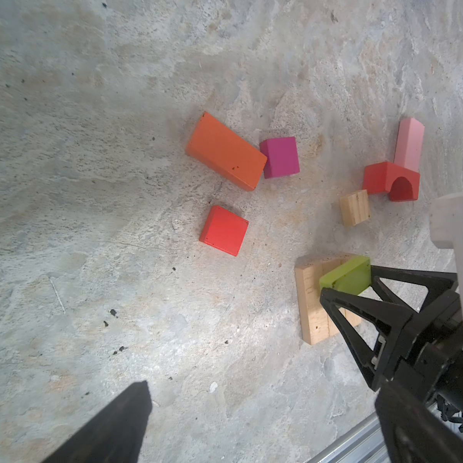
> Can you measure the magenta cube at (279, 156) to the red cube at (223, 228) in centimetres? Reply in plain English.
roughly 7.8 centimeters
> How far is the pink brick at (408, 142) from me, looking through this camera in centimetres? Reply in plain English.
About 30.9 centimeters.
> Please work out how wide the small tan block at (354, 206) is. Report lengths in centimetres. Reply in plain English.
Best guess: 3.3 centimeters.
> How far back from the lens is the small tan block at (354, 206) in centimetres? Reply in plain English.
Estimated at 27.5 centimeters.
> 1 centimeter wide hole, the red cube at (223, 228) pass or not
no
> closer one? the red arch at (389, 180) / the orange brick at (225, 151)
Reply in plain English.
the orange brick
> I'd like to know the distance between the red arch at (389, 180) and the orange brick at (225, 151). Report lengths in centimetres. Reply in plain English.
Roughly 18.0 centimeters in a straight line.
